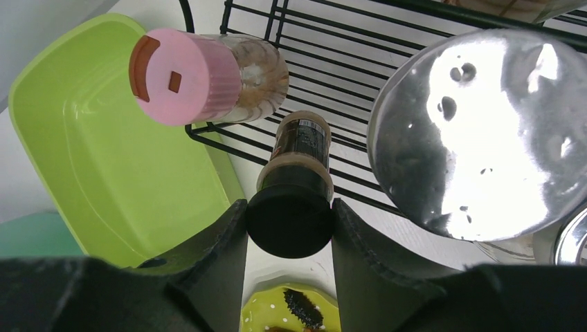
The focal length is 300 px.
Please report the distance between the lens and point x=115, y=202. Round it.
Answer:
20 in
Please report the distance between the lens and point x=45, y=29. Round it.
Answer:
17 in
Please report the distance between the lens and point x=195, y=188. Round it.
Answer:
18 in
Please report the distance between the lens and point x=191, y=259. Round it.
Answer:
3 in
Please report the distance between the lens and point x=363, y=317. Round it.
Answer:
3 in
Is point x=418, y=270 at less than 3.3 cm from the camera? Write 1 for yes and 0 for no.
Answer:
0
